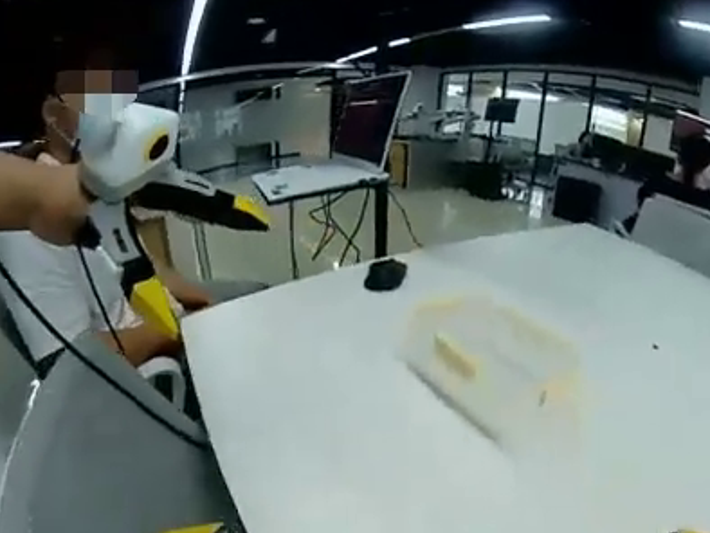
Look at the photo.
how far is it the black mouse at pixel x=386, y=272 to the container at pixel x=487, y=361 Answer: 25.7 centimeters.
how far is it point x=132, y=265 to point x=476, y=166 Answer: 518.1 centimeters.
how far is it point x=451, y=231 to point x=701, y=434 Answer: 316.3 centimeters.
